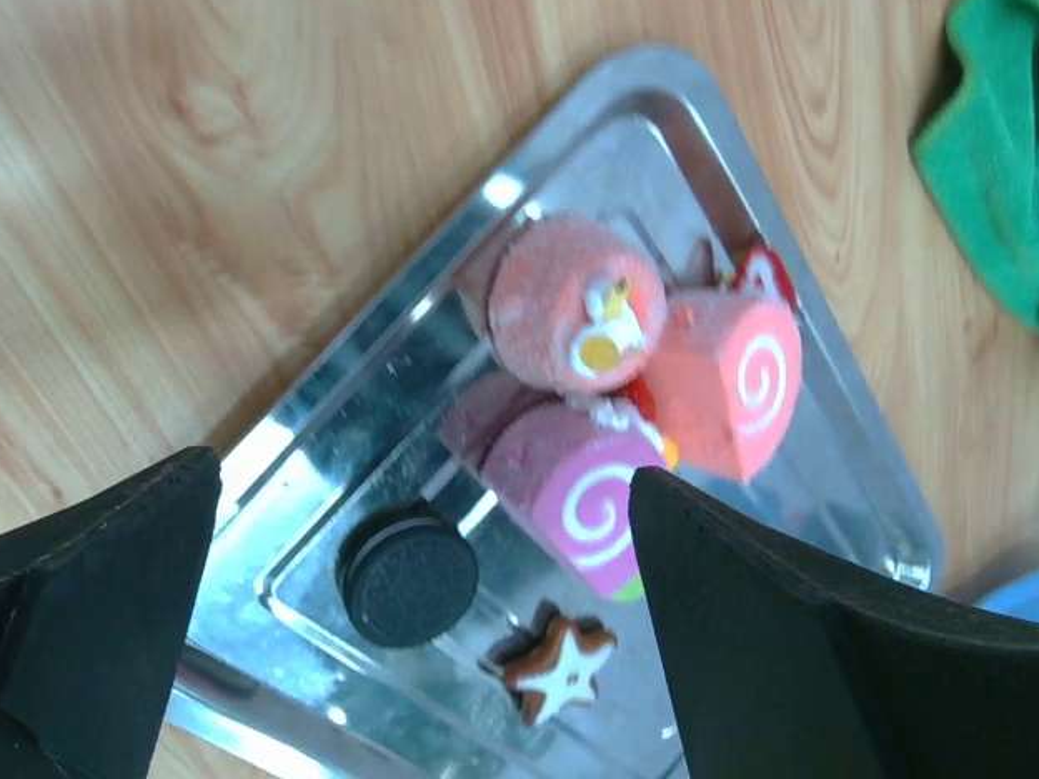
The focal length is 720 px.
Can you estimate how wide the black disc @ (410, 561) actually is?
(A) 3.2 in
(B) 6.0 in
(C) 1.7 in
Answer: C
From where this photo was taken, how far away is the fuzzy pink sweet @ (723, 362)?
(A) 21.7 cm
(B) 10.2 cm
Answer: A
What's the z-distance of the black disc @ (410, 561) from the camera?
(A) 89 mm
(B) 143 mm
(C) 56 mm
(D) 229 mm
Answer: D
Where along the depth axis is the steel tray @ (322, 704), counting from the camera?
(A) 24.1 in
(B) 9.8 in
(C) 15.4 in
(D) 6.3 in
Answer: B
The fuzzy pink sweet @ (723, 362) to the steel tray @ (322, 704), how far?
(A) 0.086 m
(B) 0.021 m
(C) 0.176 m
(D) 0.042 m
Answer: C
